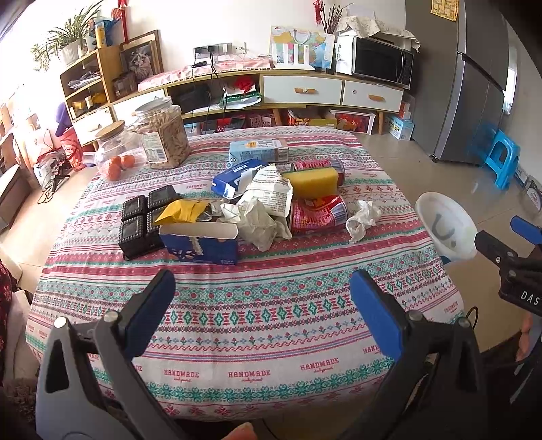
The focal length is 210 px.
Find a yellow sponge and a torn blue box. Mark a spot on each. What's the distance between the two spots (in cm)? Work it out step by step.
Yellow sponge: at (312, 181), depth: about 29.2 cm
Torn blue box: at (200, 243), depth: about 23.2 cm
Offset in the image plane: about 16.6 cm
Depth offset = 29.2 - 23.2 = 6.0 cm
Total distance = sqrt(offset in the image plane^2 + depth offset^2) = sqrt(16.6^2 + 6.0^2) = 17.7 cm
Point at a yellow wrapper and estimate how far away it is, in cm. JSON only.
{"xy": [183, 210], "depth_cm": 23.4}
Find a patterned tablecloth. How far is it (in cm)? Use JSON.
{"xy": [236, 322], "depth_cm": 20.9}
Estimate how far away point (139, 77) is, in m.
1.023
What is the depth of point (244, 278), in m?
0.250
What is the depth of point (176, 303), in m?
0.217
